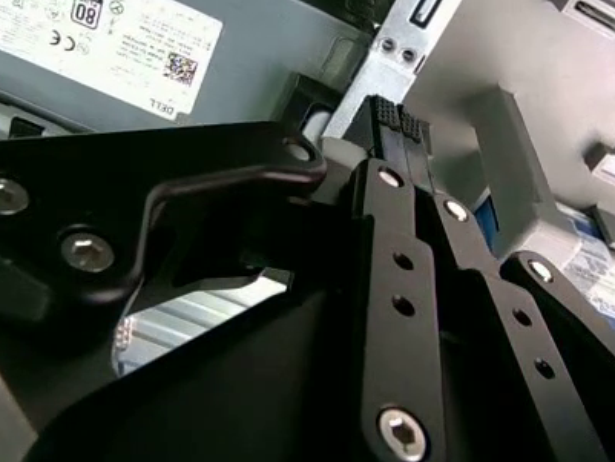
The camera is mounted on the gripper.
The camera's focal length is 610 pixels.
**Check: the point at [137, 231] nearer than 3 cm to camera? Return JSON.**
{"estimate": false}

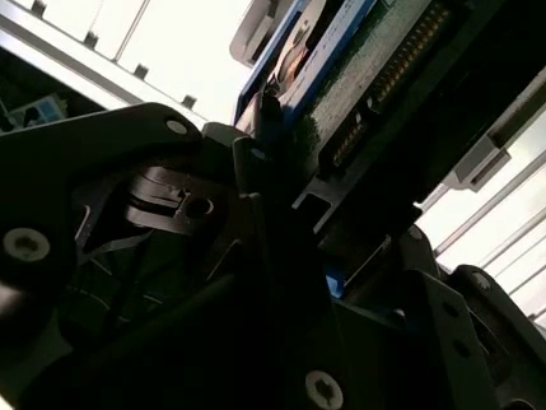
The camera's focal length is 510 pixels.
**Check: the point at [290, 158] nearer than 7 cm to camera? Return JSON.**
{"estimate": false}

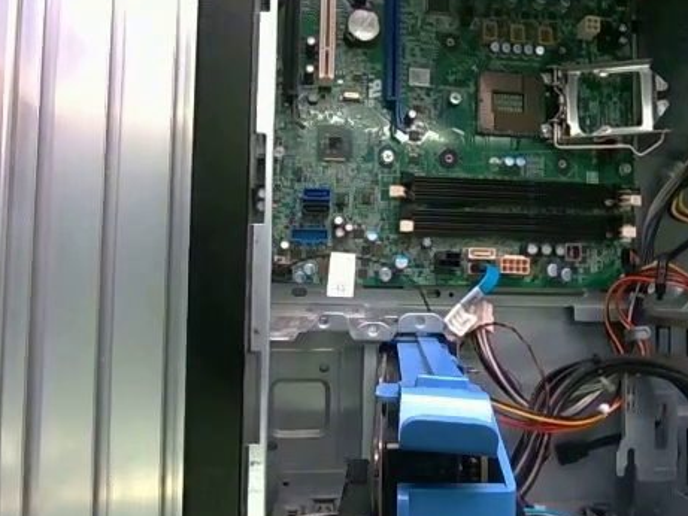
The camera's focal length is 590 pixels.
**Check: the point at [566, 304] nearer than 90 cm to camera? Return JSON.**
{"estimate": true}

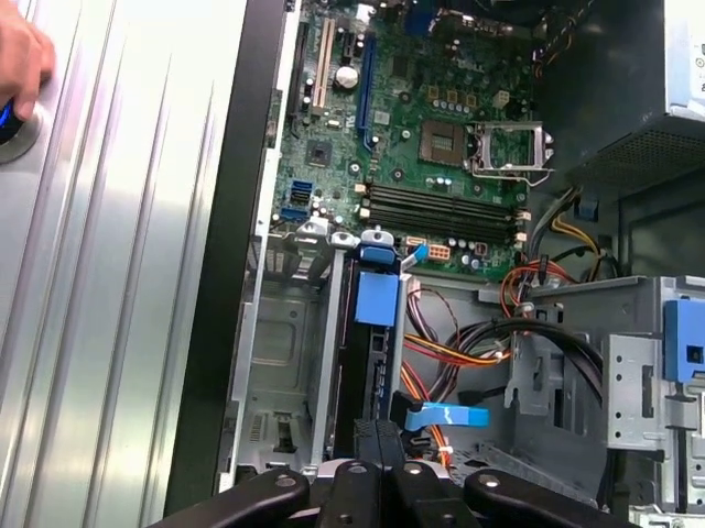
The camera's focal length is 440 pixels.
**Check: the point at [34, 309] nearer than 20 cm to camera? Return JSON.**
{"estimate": false}

